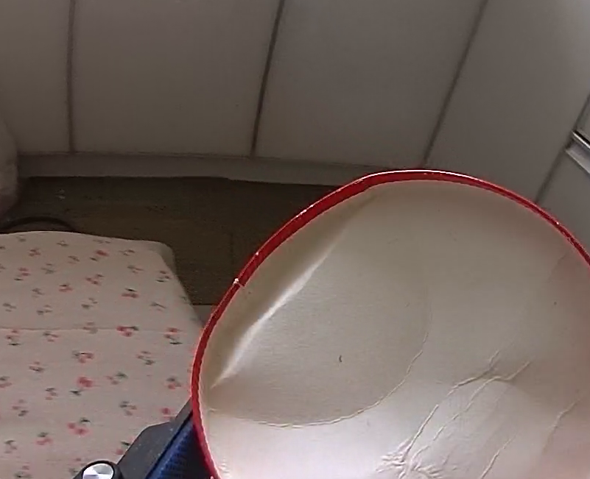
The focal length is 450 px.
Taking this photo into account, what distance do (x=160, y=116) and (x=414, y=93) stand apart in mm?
531

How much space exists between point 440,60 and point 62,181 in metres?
0.866

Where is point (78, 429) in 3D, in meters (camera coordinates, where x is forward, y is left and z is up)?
(0.287, 0.167, -0.133)

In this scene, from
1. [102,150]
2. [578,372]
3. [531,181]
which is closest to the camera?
[578,372]

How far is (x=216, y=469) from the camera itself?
0.090 m

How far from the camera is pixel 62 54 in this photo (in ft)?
2.433

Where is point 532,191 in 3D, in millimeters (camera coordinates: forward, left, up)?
(656, -378, 81)

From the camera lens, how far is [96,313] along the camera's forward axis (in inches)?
14.70

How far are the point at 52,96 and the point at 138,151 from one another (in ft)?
0.750

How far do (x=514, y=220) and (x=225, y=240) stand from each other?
80.2 centimetres

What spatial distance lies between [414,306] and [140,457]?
0.071 m

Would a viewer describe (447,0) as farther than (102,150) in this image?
No

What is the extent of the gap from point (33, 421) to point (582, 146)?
71.3 centimetres

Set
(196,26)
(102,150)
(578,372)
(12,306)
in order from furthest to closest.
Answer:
(102,150), (196,26), (12,306), (578,372)

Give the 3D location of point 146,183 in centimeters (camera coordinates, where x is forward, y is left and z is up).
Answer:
(96.4, 33.3, 12.3)

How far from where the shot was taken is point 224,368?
99 mm

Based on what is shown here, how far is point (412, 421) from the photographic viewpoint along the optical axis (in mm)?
92

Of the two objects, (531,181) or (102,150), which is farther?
(102,150)

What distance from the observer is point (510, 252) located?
95mm

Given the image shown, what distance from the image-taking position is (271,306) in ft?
0.337

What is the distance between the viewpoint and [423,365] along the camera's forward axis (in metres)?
0.096

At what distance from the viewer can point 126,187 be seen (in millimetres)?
948

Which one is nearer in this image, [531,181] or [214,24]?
[531,181]
